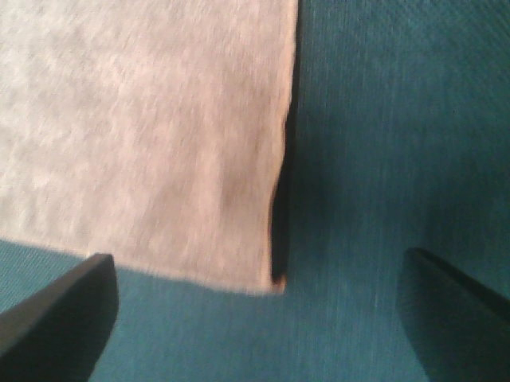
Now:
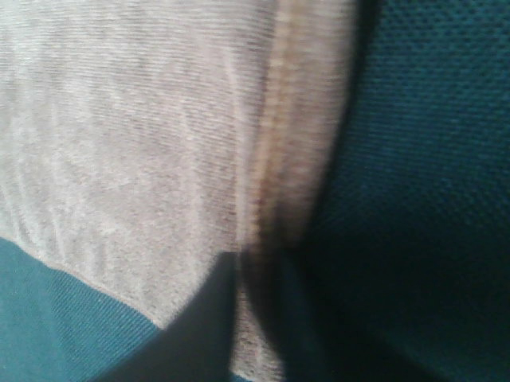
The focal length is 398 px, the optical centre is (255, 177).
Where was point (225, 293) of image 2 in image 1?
on the gripper
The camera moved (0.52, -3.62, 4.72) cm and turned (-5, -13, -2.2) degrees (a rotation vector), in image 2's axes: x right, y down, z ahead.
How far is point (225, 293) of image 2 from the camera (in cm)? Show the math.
Same point in image 1: it moves with the camera, so can't triangulate
Depth ~ 9.2 cm
